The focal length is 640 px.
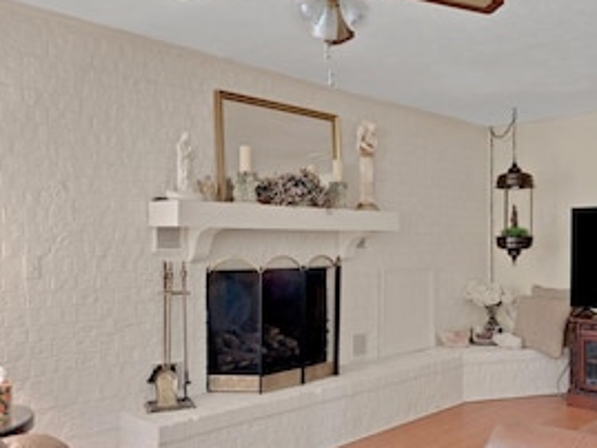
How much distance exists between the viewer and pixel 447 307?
5.46 meters

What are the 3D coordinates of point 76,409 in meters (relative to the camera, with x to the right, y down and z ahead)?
(-1.09, 0.94, 3.32)

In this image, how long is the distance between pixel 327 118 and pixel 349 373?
1.77 metres

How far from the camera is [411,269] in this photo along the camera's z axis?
513 centimetres

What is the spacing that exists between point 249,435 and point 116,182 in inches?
60.4

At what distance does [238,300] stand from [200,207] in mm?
672

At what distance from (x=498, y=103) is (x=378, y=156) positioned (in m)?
1.01

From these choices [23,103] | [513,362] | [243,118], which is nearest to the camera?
[23,103]

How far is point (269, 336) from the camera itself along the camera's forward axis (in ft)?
13.1

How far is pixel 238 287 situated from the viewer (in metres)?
3.93

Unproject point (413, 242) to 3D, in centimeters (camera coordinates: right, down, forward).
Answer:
(96, 16, 517)

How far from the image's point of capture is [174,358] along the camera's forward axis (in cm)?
370

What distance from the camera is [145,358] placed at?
3.59 metres

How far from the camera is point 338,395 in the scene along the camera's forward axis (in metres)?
4.01

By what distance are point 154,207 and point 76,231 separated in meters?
0.42

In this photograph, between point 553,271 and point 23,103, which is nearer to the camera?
point 23,103

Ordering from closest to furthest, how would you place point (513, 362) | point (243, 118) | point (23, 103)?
1. point (23, 103)
2. point (243, 118)
3. point (513, 362)

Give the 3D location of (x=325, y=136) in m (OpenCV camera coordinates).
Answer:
(0.21, -0.60, 4.55)

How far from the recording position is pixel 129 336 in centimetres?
354

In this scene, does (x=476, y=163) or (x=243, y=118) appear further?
(x=476, y=163)

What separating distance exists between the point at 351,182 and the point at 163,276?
1664 millimetres

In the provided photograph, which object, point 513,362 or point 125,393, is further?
point 513,362

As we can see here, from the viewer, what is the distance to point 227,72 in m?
4.00
